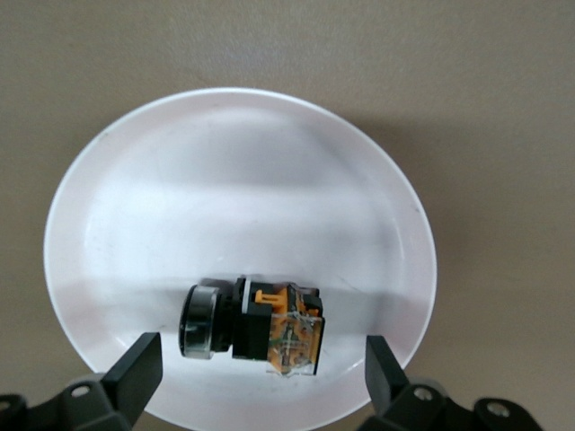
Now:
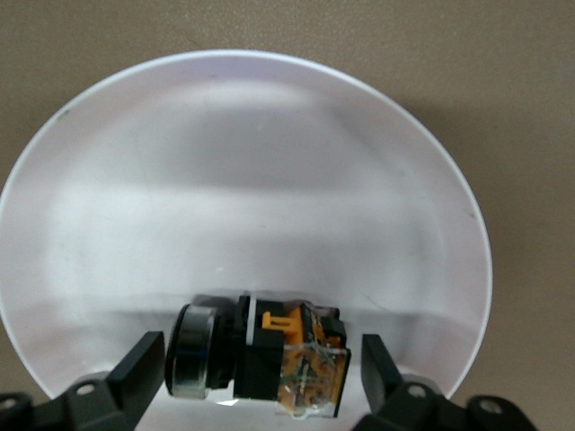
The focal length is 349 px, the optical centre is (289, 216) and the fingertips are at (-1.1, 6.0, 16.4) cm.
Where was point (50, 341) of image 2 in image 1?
[84, 314]
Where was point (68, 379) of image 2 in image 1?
[97, 345]
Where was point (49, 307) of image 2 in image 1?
[84, 287]
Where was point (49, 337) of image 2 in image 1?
[83, 311]
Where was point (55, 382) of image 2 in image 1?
[87, 347]
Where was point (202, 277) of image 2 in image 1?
[207, 262]
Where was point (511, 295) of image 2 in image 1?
[459, 278]
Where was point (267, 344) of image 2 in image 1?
[258, 313]
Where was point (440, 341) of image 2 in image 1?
[401, 314]
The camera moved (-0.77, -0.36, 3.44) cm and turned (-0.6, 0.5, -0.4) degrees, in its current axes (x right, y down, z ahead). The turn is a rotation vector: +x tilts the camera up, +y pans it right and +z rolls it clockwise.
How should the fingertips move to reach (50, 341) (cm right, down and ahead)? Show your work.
Same point in image 1: (84, 314)
Lens distortion: small
With the camera's turn undone = (84, 314) rotated by (0.6, -0.5, 0.4) degrees = (80, 309)
Shift in y = 309 - 341 = -32 px
Pixels from centre = 309 - 216 = 93 px
Depth = (focal length · move down - pixels from centre · move ahead) / shift = (349 · (-0.36) - 93 · 3.44) / (-32) = (-125.64 - 319.92) / (-32) = -445.56 / (-32) = 13.9 cm
Right of the camera = (x - centre x) · depth / focal length = (50 - 289) · 13.9 / 349 = -9.5 cm
Down from the camera = (y - centre y) · depth / focal length = (341 - 216) · 13.9 / 349 = 5.0 cm
Offset = (right, down, depth) - fingertips = (-9.5, 5.0, 13.9) - (-1.1, 6.0, 16.4) = (-8.4, -1.0, -2.5) cm
Is that point where the fingertips would close? no
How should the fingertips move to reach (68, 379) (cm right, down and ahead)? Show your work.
Same point in image 1: (97, 345)
Lens distortion: small
With the camera's turn undone = (97, 345) rotated by (0.6, -0.5, 0.4) degrees = (93, 340)
Shift in y = 340 - 379 = -39 px
Pixels from centre = 340 - 216 = 124 px
Depth = (focal length · move down - pixels from centre · move ahead) / shift = (349 · (-0.36) - 124 · 3.44) / (-39) = (-125.64 - 426.56) / (-39) = -552.2 / (-39) = 14.2 cm
Right of the camera = (x - centre x) · depth / focal length = (68 - 289) · 14.2 / 349 = -9.0 cm
Down from the camera = (y - centre y) · depth / focal length = (379 - 216) · 14.2 / 349 = 6.6 cm
Offset = (right, down, depth) - fingertips = (-9.0, 6.6, 14.2) - (-1.1, 6.0, 16.4) = (-7.9, 0.6, -2.2) cm
Is that point where the fingertips would close? no
